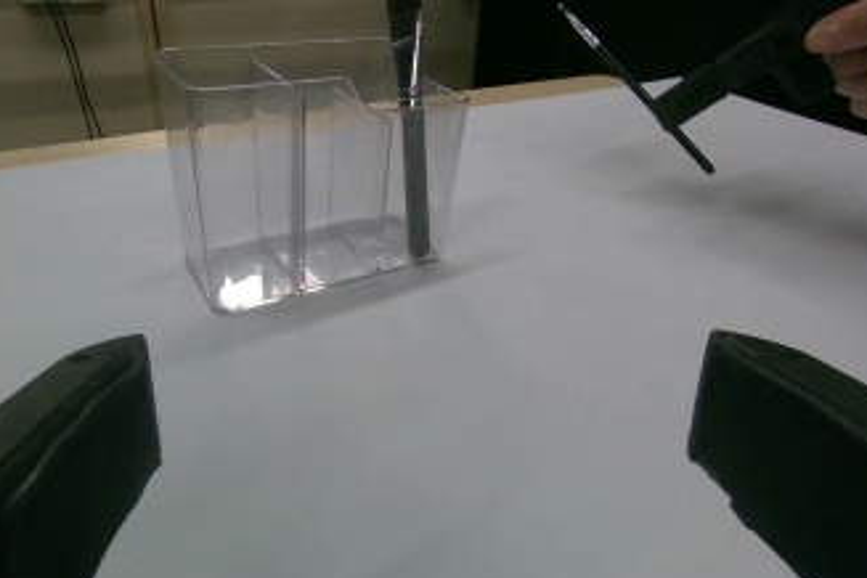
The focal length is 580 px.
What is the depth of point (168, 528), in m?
0.179
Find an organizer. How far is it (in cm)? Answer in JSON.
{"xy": [290, 123], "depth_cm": 22.4}
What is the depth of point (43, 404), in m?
0.068
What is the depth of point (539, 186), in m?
0.399
